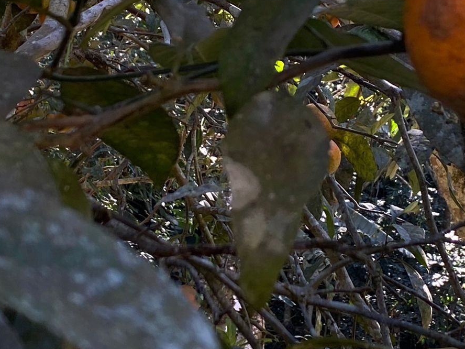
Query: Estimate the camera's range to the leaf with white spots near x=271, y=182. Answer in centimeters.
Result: 43.0 cm.
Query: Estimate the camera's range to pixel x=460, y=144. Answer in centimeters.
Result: 71.7 cm.
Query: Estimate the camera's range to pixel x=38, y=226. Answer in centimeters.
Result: 33.7 cm.
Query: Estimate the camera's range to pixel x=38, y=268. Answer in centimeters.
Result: 32.7 cm.
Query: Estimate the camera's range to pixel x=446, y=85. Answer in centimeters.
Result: 43.6 cm.
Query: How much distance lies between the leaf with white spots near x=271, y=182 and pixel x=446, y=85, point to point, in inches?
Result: 3.1 in.
